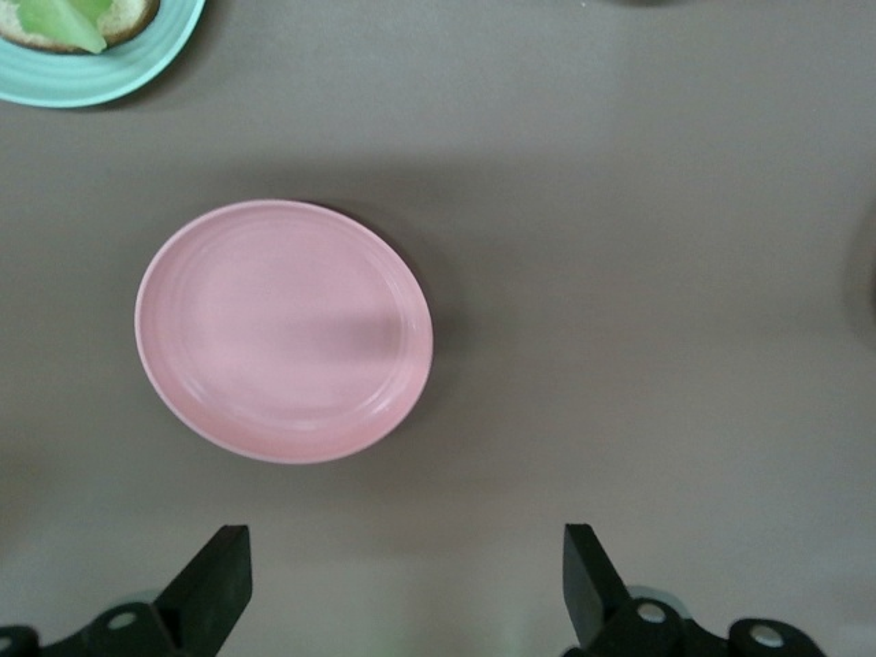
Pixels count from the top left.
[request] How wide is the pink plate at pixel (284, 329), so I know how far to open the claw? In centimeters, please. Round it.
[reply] 20 centimetres
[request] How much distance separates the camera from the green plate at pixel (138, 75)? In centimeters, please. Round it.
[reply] 30 centimetres
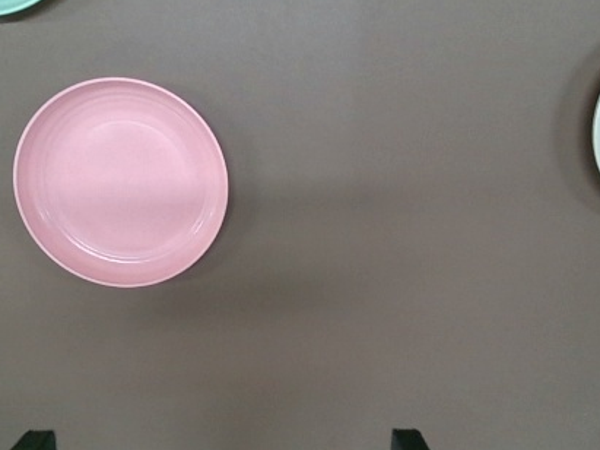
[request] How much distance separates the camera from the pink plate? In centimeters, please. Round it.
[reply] 55 centimetres
